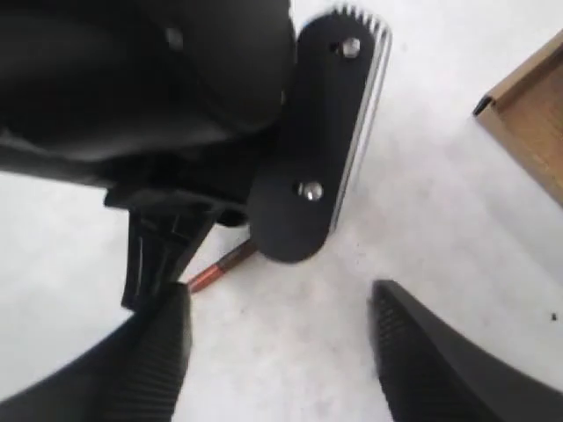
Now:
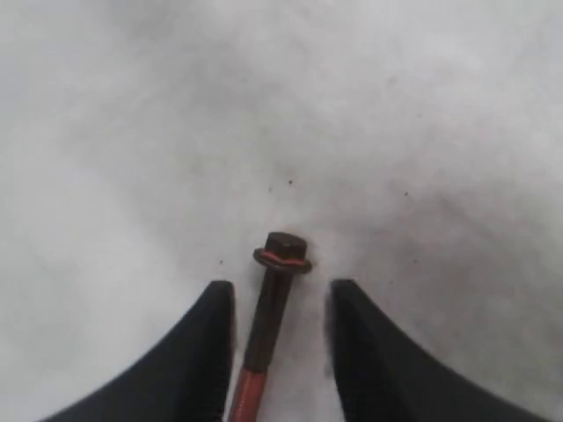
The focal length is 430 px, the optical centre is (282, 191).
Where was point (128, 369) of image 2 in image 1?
on the gripper
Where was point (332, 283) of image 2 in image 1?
on the gripper
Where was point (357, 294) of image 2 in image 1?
on the gripper
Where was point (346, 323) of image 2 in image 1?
on the gripper
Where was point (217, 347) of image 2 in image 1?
on the gripper
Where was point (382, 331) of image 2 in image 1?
on the gripper
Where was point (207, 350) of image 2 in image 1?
on the gripper
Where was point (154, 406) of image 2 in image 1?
on the gripper
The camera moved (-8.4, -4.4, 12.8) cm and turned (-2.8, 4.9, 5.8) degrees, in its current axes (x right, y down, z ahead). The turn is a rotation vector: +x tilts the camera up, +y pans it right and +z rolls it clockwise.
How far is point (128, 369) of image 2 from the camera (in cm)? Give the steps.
In image 1: it moves with the camera, so can't triangulate
Depth by eye ≈ 7.5 cm
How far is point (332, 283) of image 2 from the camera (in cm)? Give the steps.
In image 1: it moves with the camera, so can't triangulate
Depth by eye ≈ 15.0 cm
